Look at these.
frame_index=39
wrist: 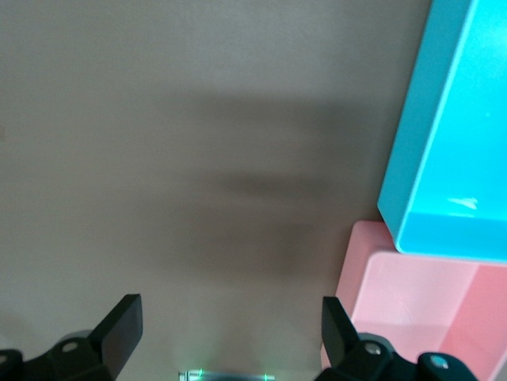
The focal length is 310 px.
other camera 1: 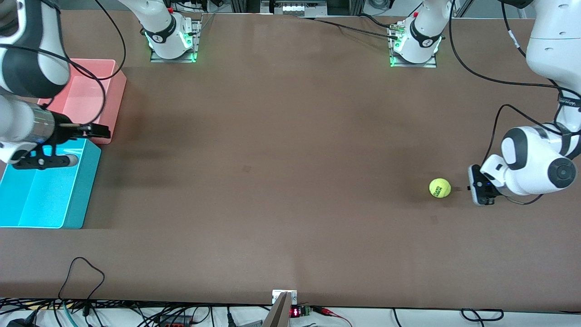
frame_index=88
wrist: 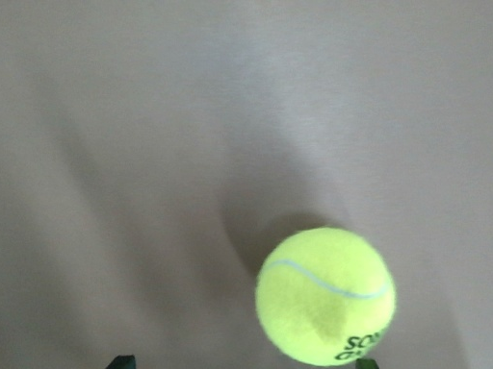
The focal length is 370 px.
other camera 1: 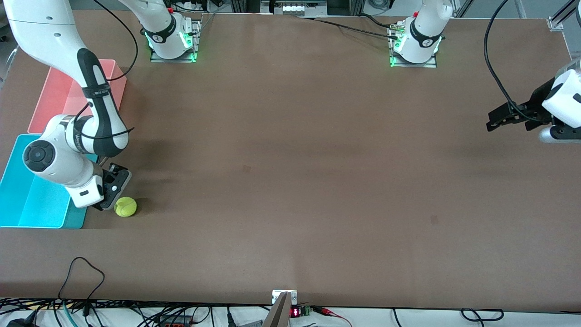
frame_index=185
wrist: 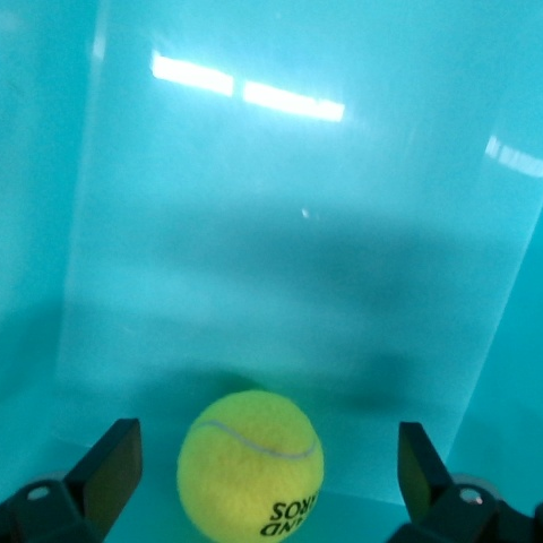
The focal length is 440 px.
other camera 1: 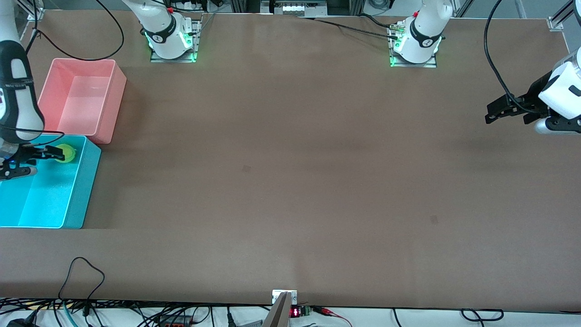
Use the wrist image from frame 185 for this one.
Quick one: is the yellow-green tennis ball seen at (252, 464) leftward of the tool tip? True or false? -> True
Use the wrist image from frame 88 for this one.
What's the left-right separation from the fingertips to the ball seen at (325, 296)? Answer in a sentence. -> Compared with the fingertips, the ball seen at (325, 296) sits off to the side by 0.033 metres to the right.
